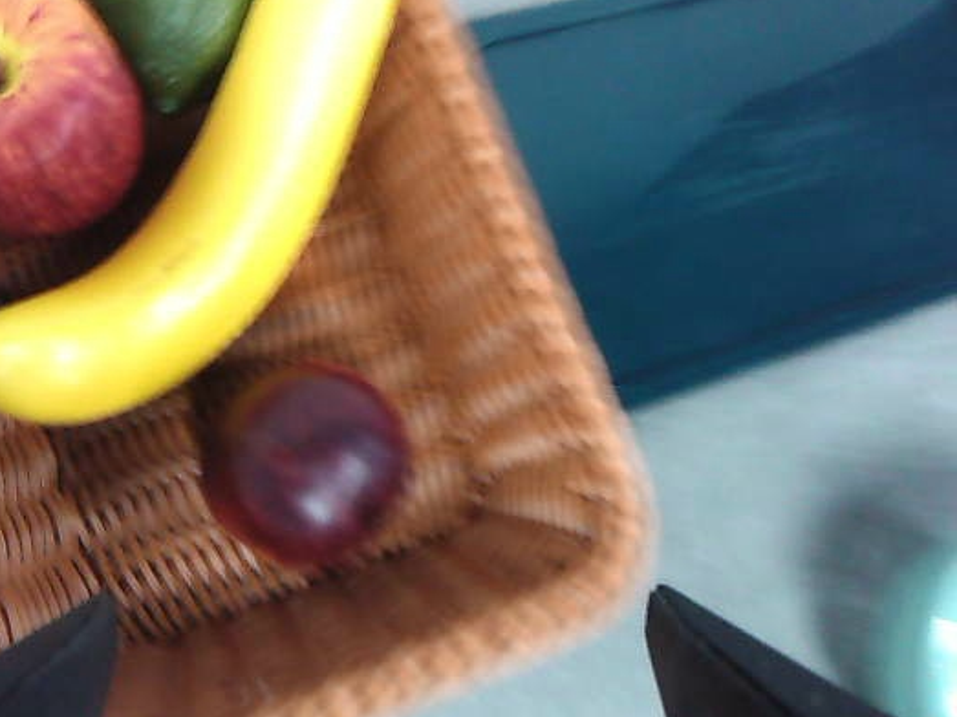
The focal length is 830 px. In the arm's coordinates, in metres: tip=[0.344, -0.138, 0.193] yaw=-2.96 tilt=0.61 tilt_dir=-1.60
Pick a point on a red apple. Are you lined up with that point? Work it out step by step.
Red apple: at (8, 103)
Where the gripper would land if it went straight down: (326, 613)
Gap right in the picture ≈ -0.089 m
Gap up in the picture ≈ 0.131 m
Picture right, in the arm's axes = (cos(yaw), sin(yaw)) = (cos(-2.96), sin(-2.96)) = (-0.984, -0.181)
Picture up, in the arm's axes = (-sin(yaw), cos(yaw)) = (0.181, -0.984)
Move = gap right × picture right + gap up × picture up = -0.089 × (-0.984, -0.181) + 0.131 × (0.181, -0.984) = (0.111, -0.113) m
New position = tip + move = (0.344, -0.138) + (0.111, -0.113) = (0.455, -0.251) m
Distance to move = √(0.111² + (-0.113)²) = 0.158 m
Lined up (within 0.02 m)? 0.158 ≥ 0.02, so no
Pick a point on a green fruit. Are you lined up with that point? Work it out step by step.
Green fruit: at (172, 19)
Where the gripper would land if it went straight down: (326, 613)
Gap right in the picture ≈ -0.050 m
Gap up in the picture ≈ 0.174 m
Picture right, in the arm's axes = (cos(yaw), sin(yaw)) = (cos(-2.96), sin(-2.96)) = (-0.984, -0.181)
Picture up, in the arm's axes = (-sin(yaw), cos(yaw)) = (0.181, -0.984)
Move = gap right × picture right + gap up × picture up = -0.050 × (-0.984, -0.181) + 0.174 × (0.181, -0.984) = (0.081, -0.162) m
New position = tip + move = (0.344, -0.138) + (0.081, -0.162) = (0.425, -0.300) m
Distance to move = √(0.081² + (-0.162)²) = 0.181 m
Lined up (within 0.02 m)? 0.181 ≥ 0.02, so no
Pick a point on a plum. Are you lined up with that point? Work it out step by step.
Plum: at (311, 461)
Where the gripper would land if it went straight down: (326, 613)
Gap right in the picture ≈ -0.007 m
Gap up in the picture ≈ 0.040 m
Picture right, in the arm's axes = (cos(yaw), sin(yaw)) = (cos(-2.96), sin(-2.96)) = (-0.984, -0.181)
Picture up, in the arm's axes = (-sin(yaw), cos(yaw)) = (0.181, -0.984)
Move = gap right × picture right + gap up × picture up = -0.007 × (-0.984, -0.181) + 0.040 × (0.181, -0.984) = (0.014, -0.038) m
New position = tip + move = (0.344, -0.138) + (0.014, -0.038) = (0.358, -0.176) m
Distance to move = √(0.014² + (-0.038)²) = 0.040 m
Lined up (within 0.02 m)? 0.040 ≥ 0.02, so no
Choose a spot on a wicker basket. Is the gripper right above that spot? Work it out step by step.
Wicker basket: at (518, 434)
Where the gripper would land if it went straight down: (326, 613)
Gap right in the picture ≈ 0.061 m
Gap up in the picture ≈ 0.057 m
Picture right, in the arm's axes = (cos(yaw), sin(yaw)) = (cos(-2.96), sin(-2.96)) = (-0.984, -0.181)
Picture up, in the arm's axes = (-sin(yaw), cos(yaw)) = (0.181, -0.984)
Move = gap right × picture right + gap up × picture up = 0.061 × (-0.984, -0.181) + 0.057 × (0.181, -0.984) = (-0.050, -0.067) m
New position = tip + move = (0.344, -0.138) + (-0.050, -0.067) = (0.294, -0.205) m
Distance to move = √((-0.050)² + (-0.067)²) = 0.084 m
Lined up (within 0.02 m)? 0.084 ≥ 0.02, so no
